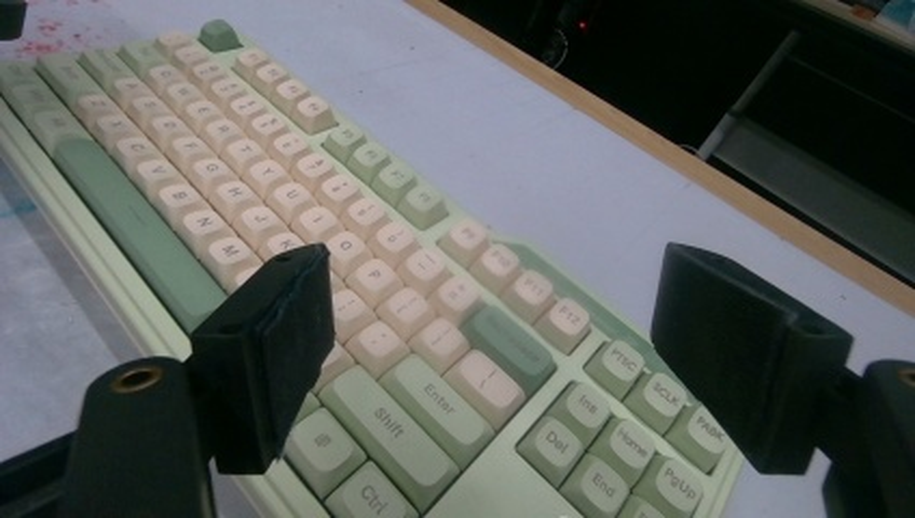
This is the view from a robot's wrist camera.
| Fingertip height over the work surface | 9.7 centimeters |
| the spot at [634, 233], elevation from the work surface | 0.0 centimeters |
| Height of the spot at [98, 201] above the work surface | 2.7 centimeters |
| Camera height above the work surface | 17.7 centimeters |
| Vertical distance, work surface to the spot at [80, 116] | 2.5 centimeters |
